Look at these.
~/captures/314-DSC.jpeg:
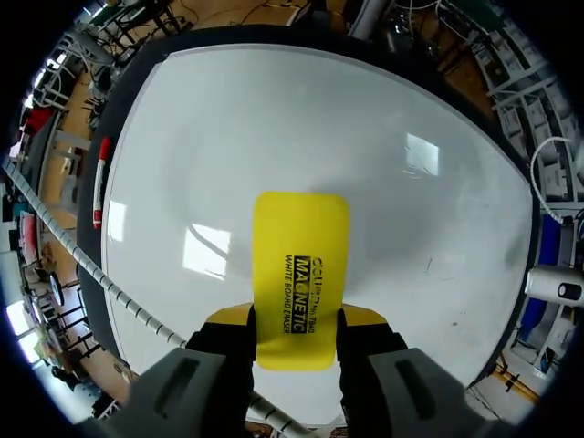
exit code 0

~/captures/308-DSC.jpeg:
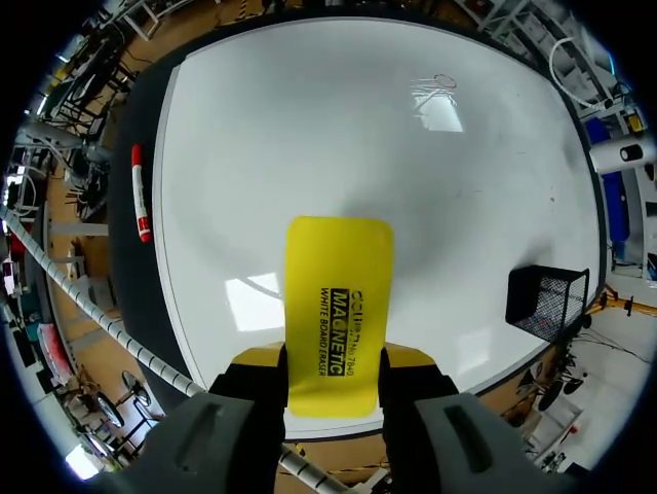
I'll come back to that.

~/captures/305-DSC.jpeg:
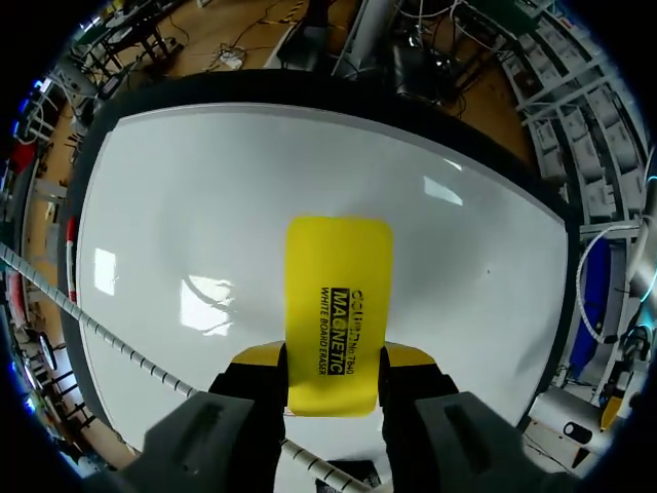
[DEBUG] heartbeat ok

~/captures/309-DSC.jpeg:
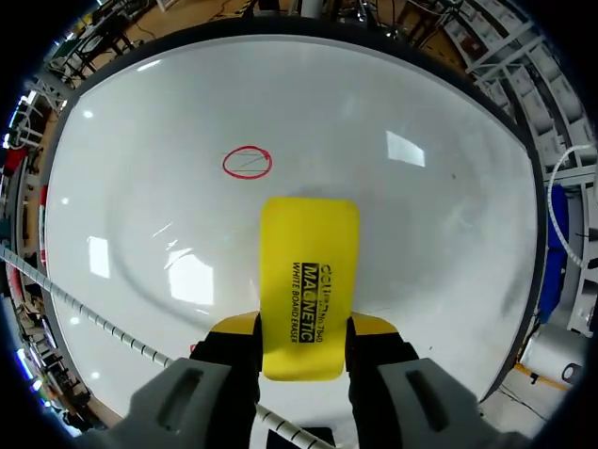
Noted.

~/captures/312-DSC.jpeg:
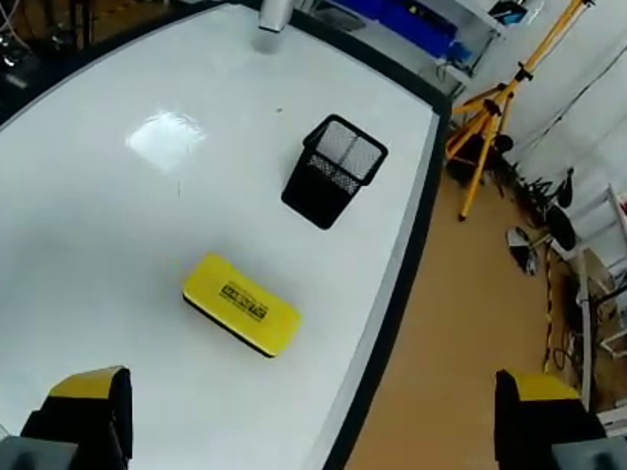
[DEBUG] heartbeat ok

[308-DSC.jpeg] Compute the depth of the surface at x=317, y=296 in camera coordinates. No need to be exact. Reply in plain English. The surface at x=317, y=296 lies at roughly 9 cm from the camera.
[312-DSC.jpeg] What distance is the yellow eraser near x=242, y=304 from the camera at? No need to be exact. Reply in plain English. Looking through the camera, the yellow eraser near x=242, y=304 is about 28 cm away.
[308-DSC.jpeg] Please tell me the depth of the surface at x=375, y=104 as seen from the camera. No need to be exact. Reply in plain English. The camera is separated from the surface at x=375, y=104 by 19 cm.
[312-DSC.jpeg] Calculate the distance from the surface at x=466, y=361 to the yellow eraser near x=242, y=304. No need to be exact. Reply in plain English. Measured in 3D, the distance from the surface at x=466, y=361 to the yellow eraser near x=242, y=304 is 138 cm.
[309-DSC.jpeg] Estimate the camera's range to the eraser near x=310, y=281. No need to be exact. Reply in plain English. The eraser near x=310, y=281 is at a depth of 9 cm.
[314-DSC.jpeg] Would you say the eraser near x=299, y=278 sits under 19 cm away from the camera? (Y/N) Y
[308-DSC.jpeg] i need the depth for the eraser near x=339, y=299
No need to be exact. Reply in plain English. The z-distance from the camera to the eraser near x=339, y=299 is 9 cm.
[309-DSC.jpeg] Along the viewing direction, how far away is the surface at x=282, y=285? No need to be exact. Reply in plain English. The depth of the surface at x=282, y=285 is 9 cm.
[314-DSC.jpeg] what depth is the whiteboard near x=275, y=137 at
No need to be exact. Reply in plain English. Looking through the camera, the whiteboard near x=275, y=137 is about 18 cm away.
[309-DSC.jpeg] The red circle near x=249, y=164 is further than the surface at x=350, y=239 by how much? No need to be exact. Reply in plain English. Measured from the camera, the red circle near x=249, y=164 sits behind the surface at x=350, y=239 by 4 cm.
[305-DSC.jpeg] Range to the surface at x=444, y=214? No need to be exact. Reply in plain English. The range from the camera to the surface at x=444, y=214 is 21 cm.
